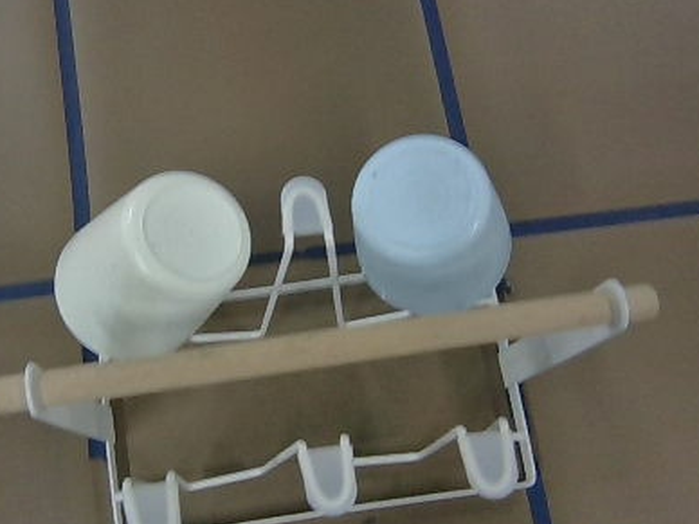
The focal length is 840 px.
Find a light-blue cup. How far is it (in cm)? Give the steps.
Position in the image: (431, 225)
Edge pixels: (356, 236), (503, 211)
Size in the image = √((503 - 356)² + (236 - 211)²) = 149 px
True size ≈ 6.3 cm
Distance = focal length × true size / size in the image = 840 × 6.3 / 149 = 35.5 cm
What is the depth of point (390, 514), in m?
0.459
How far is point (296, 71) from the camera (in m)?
0.531
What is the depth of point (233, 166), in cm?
51.4
